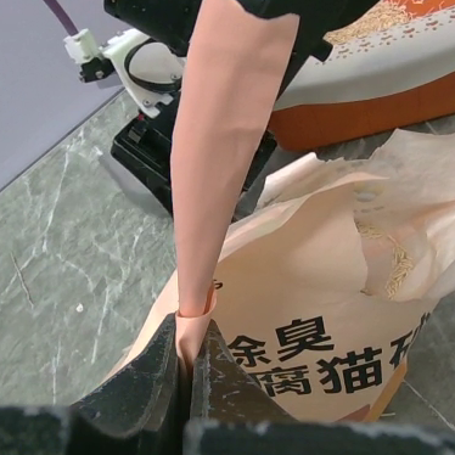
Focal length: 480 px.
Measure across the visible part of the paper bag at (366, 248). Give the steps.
Actual size ≈ 8.4 cm
Endpoints: (265, 187), (443, 295)
Size in the image = √((443 - 265)² + (295 - 187)²) = 208 px
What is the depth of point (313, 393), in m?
0.205
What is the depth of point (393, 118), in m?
0.424
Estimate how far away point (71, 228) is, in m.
0.564
